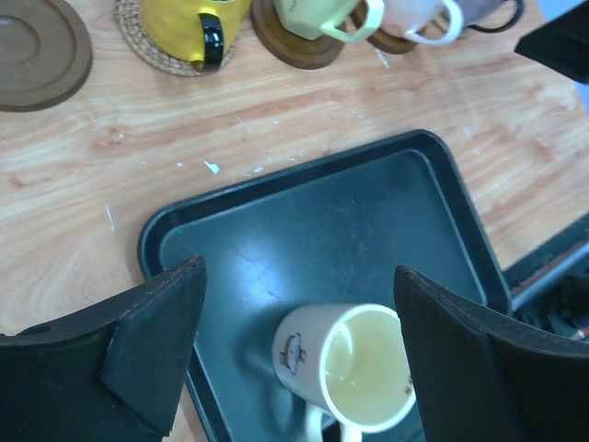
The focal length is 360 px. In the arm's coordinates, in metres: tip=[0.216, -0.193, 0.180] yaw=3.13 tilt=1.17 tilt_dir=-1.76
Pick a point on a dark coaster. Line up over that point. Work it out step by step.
Dark coaster: at (46, 50)
Spot straight below the gripper: (222, 292)
Gap right in the image: about -0.154 m
Gap up in the image: about 0.176 m
Image right, in the arm's axes = (cos(yaw), sin(yaw)) = (cos(3.13), sin(3.13)) = (-1.000, 0.012)
Image up, in the arm's axes = (-sin(yaw), cos(yaw)) = (-0.012, -1.000)
Move = gap right * image right + gap up * image up = -0.154 * (-1.000, 0.012) + 0.176 * (-0.012, -1.000) = (0.152, -0.178) m
New position = tip + move = (0.216, -0.193) + (0.152, -0.178) = (0.368, -0.371) m
Distance to move = sqrt(0.152^2 + (-0.178)^2) = 0.234 m
Lined up already (within 0.02 m)? 0.234 >= 0.02, so no
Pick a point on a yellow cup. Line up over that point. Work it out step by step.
Yellow cup: at (195, 31)
Spot straight below the gripper: (222, 292)
Gap right in the image: about -0.048 m
Gap up in the image: about 0.192 m
Image right, in the arm's axes = (cos(yaw), sin(yaw)) = (cos(3.13), sin(3.13)) = (-1.000, 0.012)
Image up, in the arm's axes = (-sin(yaw), cos(yaw)) = (-0.012, -1.000)
Move = gap right * image right + gap up * image up = -0.048 * (-1.000, 0.012) + 0.192 * (-0.012, -1.000) = (0.046, -0.193) m
New position = tip + move = (0.216, -0.193) + (0.046, -0.193) = (0.262, -0.386) m
Distance to move = sqrt(0.046^2 + (-0.193)^2) = 0.198 m
Lined up already (within 0.02 m)? 0.198 >= 0.02, so no
